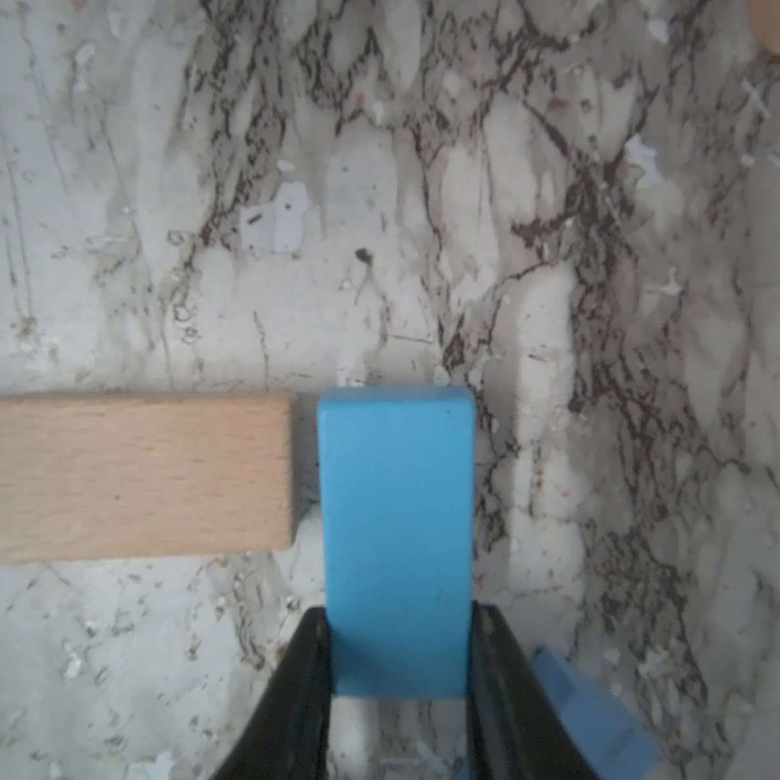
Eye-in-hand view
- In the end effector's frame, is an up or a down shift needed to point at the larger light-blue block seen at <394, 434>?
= up
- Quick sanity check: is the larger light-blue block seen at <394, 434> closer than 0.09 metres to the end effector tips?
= yes
